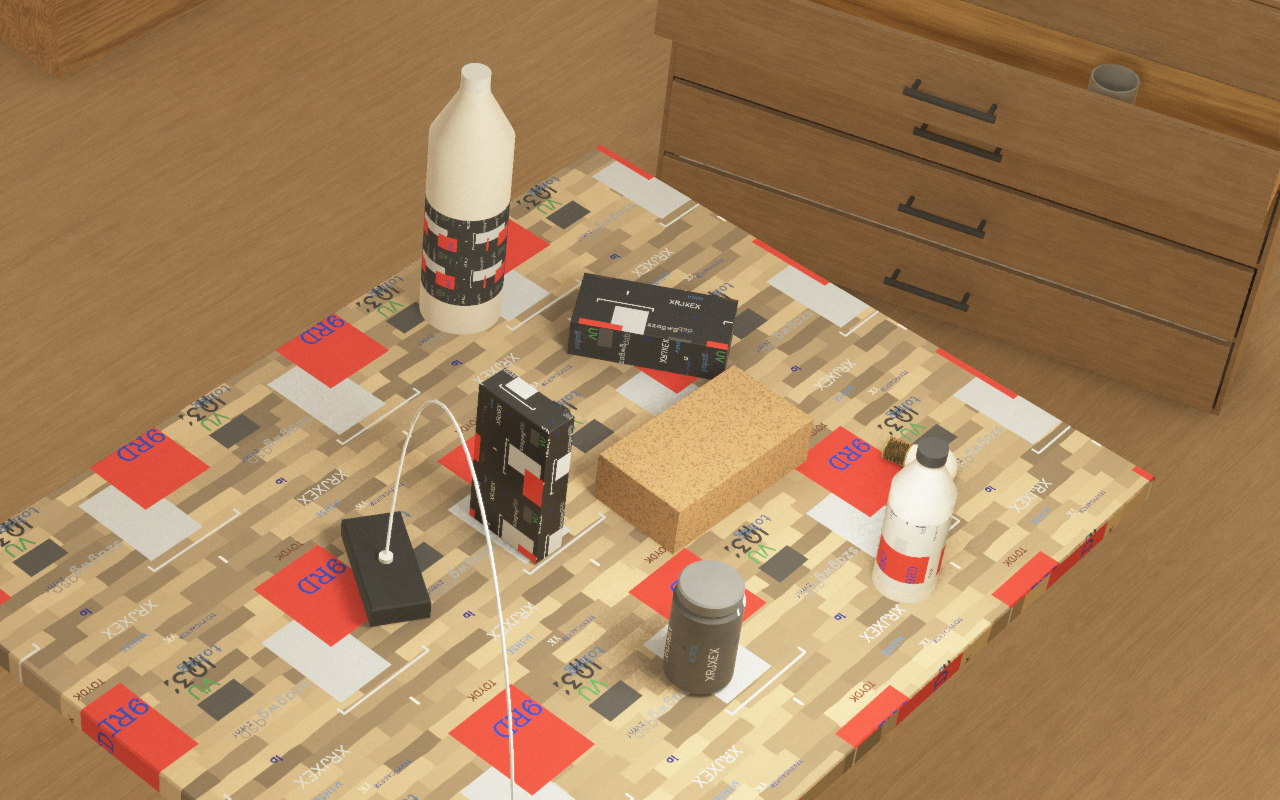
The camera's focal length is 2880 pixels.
Is the box near (652, 326) more than 6 m from where the picture was taken? Answer: no
Is the spot at (564, 50) more than 12 m from where the picture was taken? Answer: no
Please determine whether the jar near (704, 627) is closer to the camera than the spot at (623, 308). Answer: yes
How far apart are the jar near (704, 627) and the spot at (564, 50) in real space, point to point? Report lengths in meters. Answer: 2.18 m
Let me know the depth of the bottle near (467, 208). Report lengths in meters. Answer: 2.94 m
